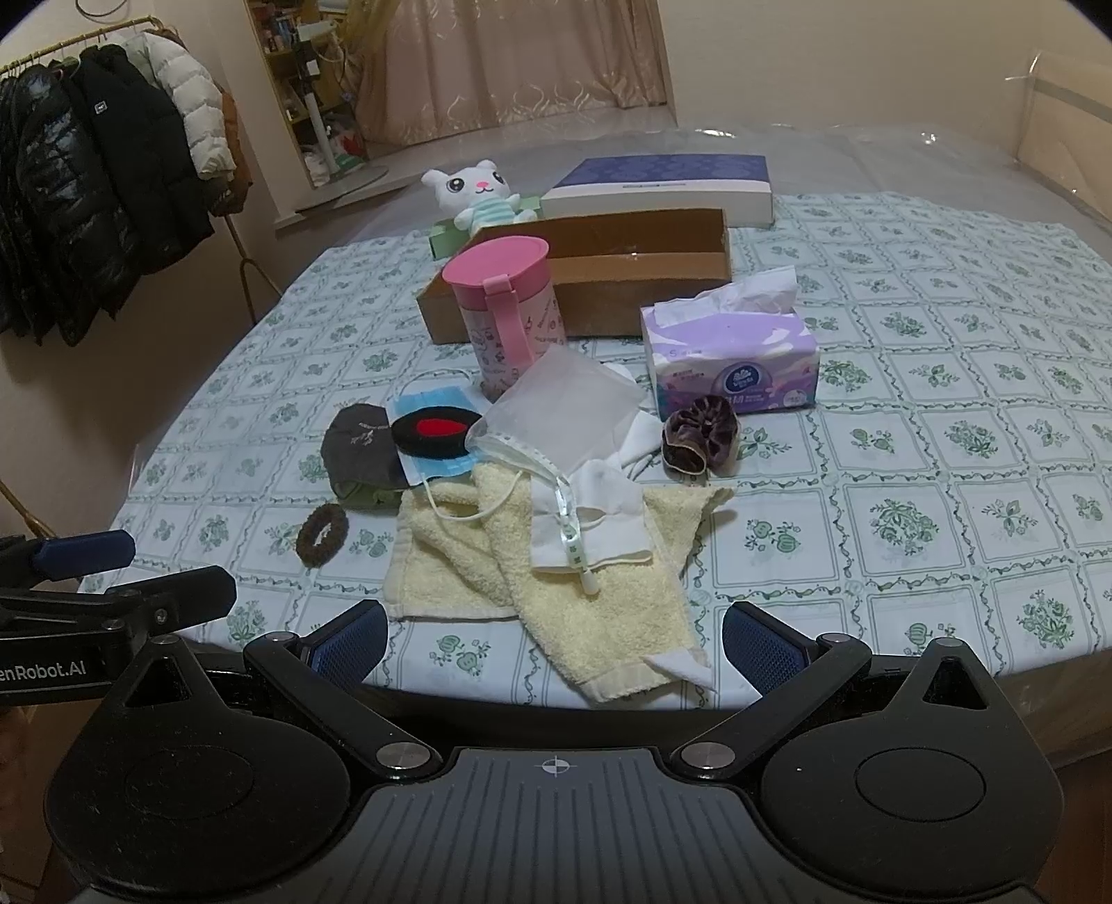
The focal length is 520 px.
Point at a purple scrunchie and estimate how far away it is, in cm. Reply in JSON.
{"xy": [698, 439], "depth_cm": 35.5}
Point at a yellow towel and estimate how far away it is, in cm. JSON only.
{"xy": [556, 571], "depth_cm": 31.9}
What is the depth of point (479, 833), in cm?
4.8
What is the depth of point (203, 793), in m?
0.045
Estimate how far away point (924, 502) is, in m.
0.306
